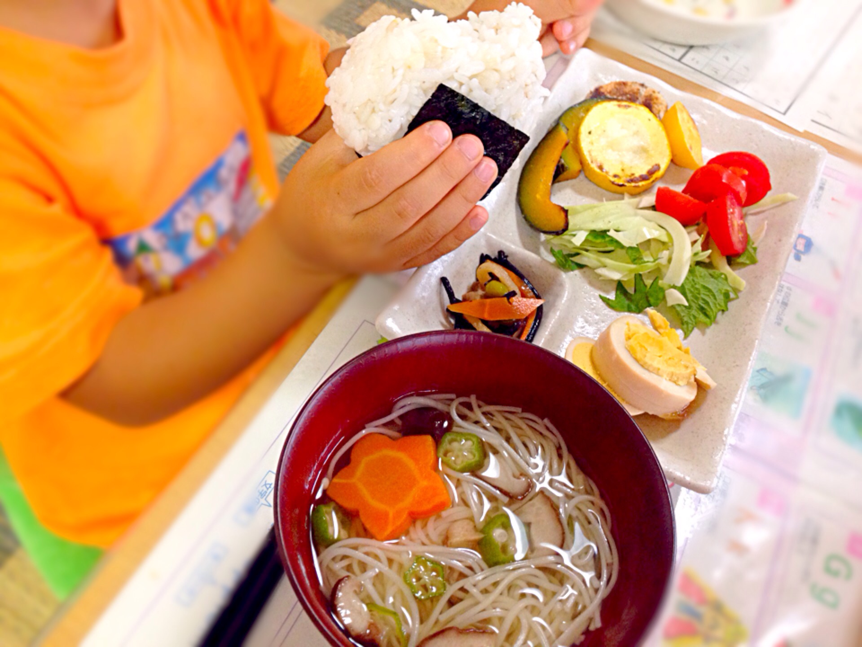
the white ceramic divided plate at (580, 288) depth estimate ... 0.363 metres
estimated width of the white ceramic divided plate at (580, 288) ... 0.195 metres
the flower-shaped carrot at (390, 483) width ... 0.038 metres
d(the flower-shaped carrot at (390, 483), the white ceramic divided plate at (580, 288)) ... 0.168 metres
